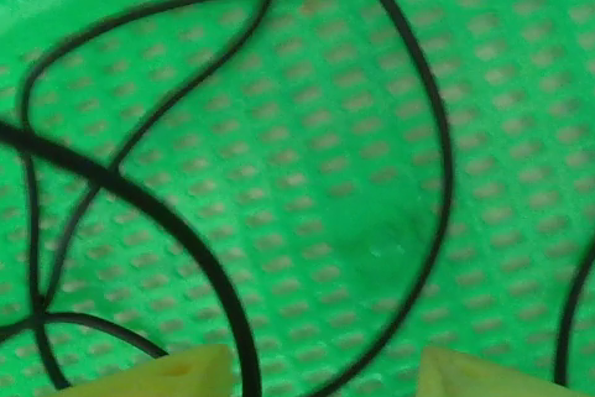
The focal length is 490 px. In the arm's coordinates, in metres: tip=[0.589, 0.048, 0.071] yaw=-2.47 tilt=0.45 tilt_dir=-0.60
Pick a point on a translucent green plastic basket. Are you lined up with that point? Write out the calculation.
Translucent green plastic basket: pixel (539, 3)
Spot straight below the gripper: (343, 318)
Offset right in the picture ≈ 0.046 m
Offset up in the picture ≈ 0.079 m
Picture right, in the arm's axes = (cos(yaw), sin(yaw)) = (cos(-2.47), sin(-2.47)) = (-0.783, -0.622)
Picture up, in the arm's axes = (-sin(yaw), cos(yaw)) = (0.622, -0.783)
Move = offset right × picture right + offset up × picture up = 0.046 × (-0.783, -0.622) + 0.079 × (0.622, -0.783) = (0.013, -0.090) m
Target = tip + move = (0.589, 0.048) + (0.013, -0.090) = (0.602, -0.042) m
Length of the move = √(0.013² + (-0.090)²) = 0.091 m
Lined up (within 0.02 m)? 0.091 ≥ 0.02, so no
